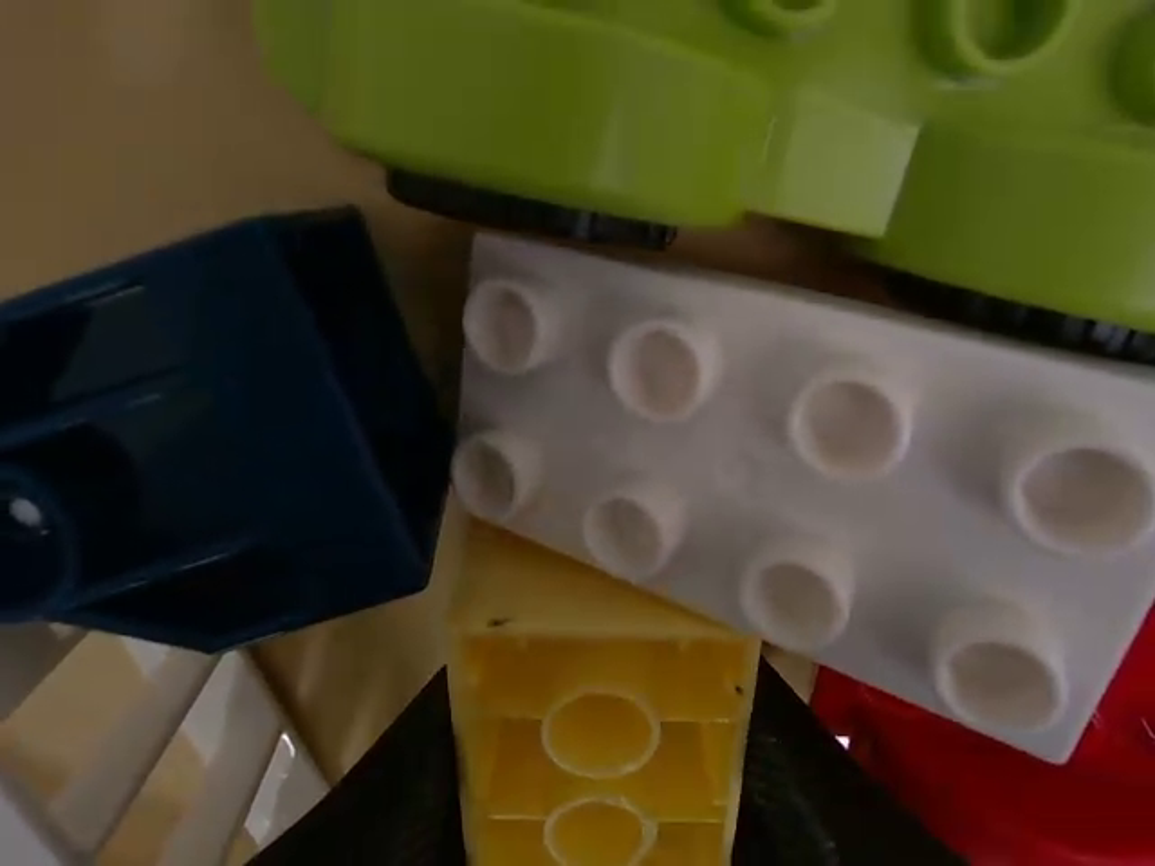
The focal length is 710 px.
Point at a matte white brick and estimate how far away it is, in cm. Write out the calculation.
Pixel: (740, 477)
Edges: (766, 637), (840, 302)
Span in pixels = √((840 − 766)² + (637 − 302)²) = 343 px
Actual span ≈ 2.9 cm
Depth = focal length × actual span ÷ span in pixels = 710 × 2.9 ÷ 343 = 6.0 cm
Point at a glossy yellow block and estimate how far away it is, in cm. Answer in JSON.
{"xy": [600, 737], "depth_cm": 7.3}
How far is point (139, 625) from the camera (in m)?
0.07
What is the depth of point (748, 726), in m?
0.07
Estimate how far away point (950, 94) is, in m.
0.05
